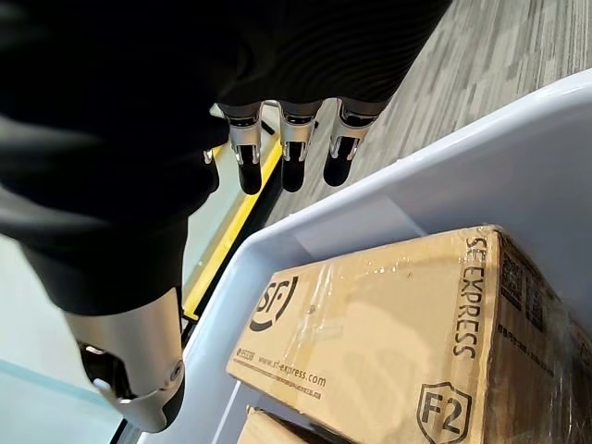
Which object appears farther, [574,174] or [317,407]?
[317,407]

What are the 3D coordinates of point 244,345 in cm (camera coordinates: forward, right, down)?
(29.7, -4.0, 11.2)

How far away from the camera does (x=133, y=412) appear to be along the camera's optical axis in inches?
3.23

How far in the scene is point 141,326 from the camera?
0.223 ft

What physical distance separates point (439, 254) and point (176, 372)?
0.146 m

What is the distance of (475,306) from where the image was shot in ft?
0.444

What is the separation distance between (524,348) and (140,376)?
16.5 cm

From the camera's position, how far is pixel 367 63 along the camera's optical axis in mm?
75

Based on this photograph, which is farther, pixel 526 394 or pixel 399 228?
pixel 399 228

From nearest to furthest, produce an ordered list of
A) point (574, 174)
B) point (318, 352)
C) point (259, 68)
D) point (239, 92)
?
1. point (259, 68)
2. point (239, 92)
3. point (574, 174)
4. point (318, 352)

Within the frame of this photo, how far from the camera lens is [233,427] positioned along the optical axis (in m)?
0.315

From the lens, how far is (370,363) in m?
0.164

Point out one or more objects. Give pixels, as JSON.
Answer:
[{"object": "taller cardboard box", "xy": [388, 324]}]

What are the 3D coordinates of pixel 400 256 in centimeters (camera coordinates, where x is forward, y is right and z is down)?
(18.5, 7.5, 1.3)

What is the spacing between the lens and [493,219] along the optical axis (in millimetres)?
153

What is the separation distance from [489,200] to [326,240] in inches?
4.97

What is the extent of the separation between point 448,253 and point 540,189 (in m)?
0.049

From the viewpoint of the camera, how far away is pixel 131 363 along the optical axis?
73mm
